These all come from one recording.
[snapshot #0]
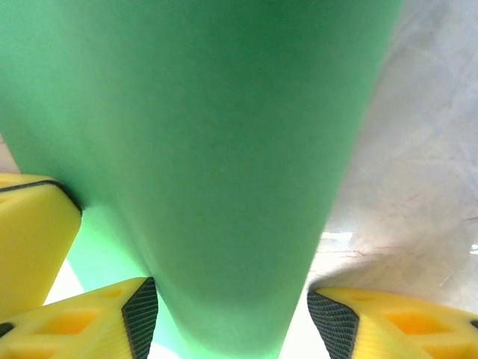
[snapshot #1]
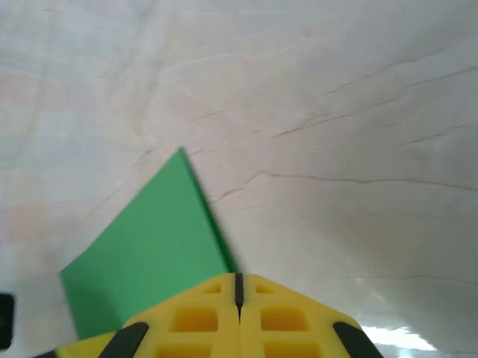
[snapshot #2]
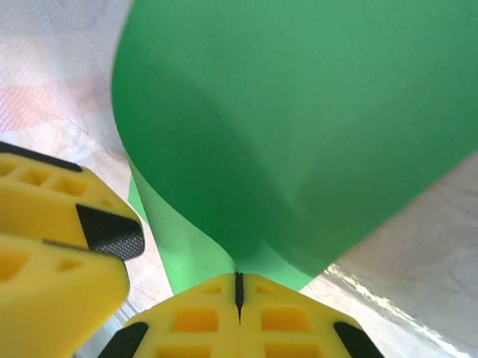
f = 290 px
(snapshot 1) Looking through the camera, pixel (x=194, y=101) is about 152 millimetres away.
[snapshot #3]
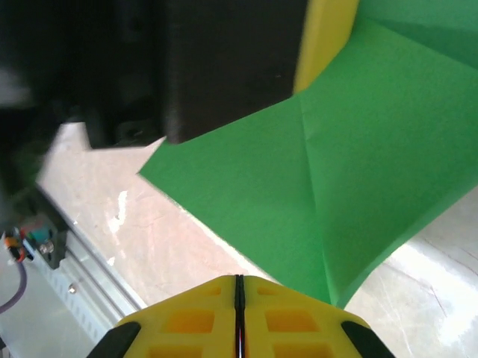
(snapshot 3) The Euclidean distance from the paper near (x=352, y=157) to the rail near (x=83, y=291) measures 298 millimetres.
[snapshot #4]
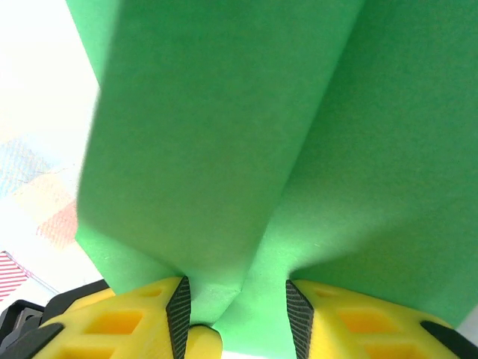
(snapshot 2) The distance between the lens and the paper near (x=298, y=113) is 79 millimetres.
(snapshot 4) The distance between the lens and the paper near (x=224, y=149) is 63 millimetres.
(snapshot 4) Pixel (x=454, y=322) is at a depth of 67 millimetres.
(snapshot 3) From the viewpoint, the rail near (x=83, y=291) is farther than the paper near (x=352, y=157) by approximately 190 millimetres.
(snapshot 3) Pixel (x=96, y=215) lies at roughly 239 millimetres from the camera.
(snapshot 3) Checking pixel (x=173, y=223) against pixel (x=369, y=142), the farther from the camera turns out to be pixel (x=173, y=223).
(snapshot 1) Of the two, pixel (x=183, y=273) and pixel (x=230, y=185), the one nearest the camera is pixel (x=230, y=185).
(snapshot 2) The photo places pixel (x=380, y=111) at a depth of 66 millimetres.
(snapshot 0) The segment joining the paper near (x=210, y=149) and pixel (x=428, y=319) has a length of 62 millimetres.
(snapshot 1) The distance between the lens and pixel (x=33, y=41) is 296 millimetres.
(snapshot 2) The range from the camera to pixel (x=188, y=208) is 122 millimetres.
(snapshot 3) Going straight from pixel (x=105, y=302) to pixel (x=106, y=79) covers 266 millimetres.
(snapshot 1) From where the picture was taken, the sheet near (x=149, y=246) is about 182 millimetres away.
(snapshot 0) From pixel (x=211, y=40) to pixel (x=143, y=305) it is 73 millimetres.
